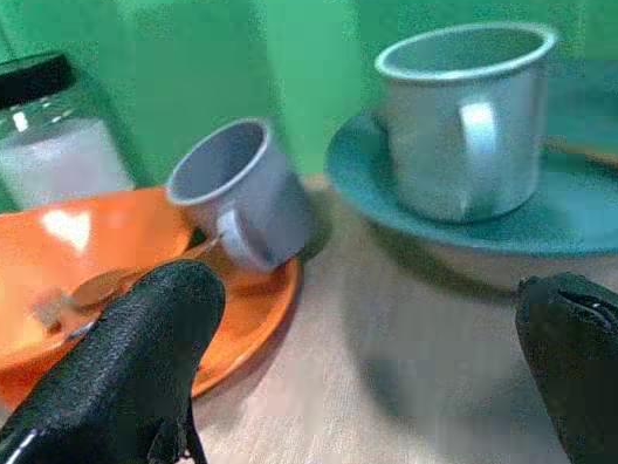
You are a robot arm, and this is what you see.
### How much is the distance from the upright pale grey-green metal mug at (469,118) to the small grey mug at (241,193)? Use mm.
135mm

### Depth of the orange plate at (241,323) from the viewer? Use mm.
287mm

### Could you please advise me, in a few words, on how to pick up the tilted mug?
Grip its handle or rim gently.

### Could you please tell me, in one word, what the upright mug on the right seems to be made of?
Metal

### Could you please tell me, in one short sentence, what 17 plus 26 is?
17 plus 26 is 43.

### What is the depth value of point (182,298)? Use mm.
82mm

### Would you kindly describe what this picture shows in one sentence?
Two dark gripper fingers reach towards a table with a tilted grey mug on orange dishware, an upright mug on a teal plate, and a dark-lidded clear jar, against a green background.

